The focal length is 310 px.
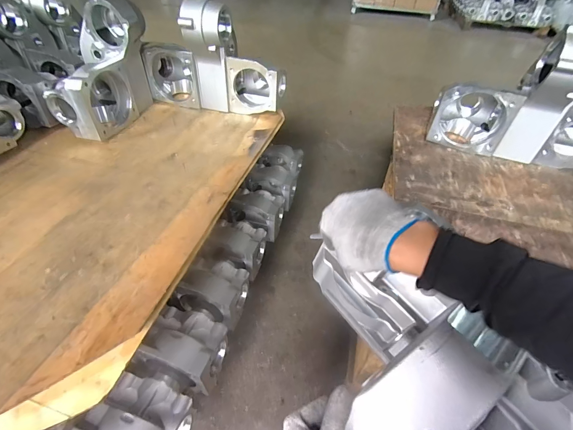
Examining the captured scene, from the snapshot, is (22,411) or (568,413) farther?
(22,411)

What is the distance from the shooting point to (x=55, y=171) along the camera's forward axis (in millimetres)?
774

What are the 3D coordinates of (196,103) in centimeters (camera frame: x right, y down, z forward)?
(-30.8, -38.0, 103.5)

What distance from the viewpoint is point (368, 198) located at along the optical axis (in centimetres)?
35.1

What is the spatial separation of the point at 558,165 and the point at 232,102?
980mm

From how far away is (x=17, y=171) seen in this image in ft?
2.475

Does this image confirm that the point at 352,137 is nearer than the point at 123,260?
No

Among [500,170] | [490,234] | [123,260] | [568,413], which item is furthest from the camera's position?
[500,170]

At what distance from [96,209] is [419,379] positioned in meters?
0.697

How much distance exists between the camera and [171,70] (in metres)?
1.089

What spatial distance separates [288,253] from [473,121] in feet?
2.569

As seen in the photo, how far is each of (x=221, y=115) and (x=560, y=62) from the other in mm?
893

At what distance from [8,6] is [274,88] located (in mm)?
779

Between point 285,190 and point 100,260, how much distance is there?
0.650 meters

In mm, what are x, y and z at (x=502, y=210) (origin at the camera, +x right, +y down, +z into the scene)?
(512, -11, 739)

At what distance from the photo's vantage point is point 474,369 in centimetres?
32.7

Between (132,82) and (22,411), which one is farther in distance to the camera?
(132,82)

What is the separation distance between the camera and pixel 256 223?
3.354 feet

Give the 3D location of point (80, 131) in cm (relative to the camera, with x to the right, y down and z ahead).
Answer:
(-57.6, -23.5, 84.1)

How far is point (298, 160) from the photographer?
128.1 cm

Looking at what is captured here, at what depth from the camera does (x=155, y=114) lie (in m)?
1.010

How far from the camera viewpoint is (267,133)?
94.9cm

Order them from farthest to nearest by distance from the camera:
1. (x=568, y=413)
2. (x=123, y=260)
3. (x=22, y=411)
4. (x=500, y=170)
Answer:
(x=500, y=170) > (x=123, y=260) > (x=22, y=411) > (x=568, y=413)
